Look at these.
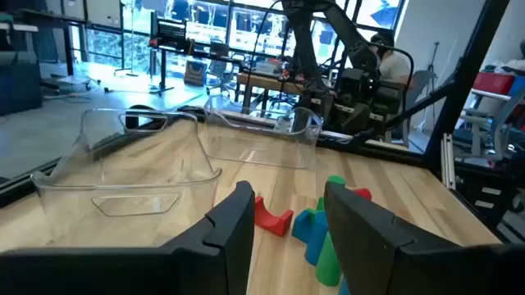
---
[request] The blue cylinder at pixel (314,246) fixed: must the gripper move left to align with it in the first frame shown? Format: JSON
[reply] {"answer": false}
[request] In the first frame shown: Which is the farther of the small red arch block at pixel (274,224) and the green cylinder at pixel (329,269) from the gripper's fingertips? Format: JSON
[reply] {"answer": "small red arch block"}
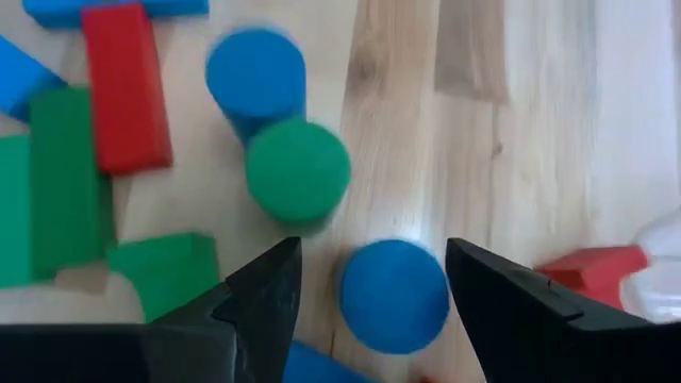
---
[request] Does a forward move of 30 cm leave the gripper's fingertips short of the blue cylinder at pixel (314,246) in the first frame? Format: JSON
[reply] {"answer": false}
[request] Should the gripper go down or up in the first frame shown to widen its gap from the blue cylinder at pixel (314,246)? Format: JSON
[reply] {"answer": "up"}
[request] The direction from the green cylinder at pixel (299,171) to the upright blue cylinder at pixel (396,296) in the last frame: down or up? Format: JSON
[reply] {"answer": "down"}
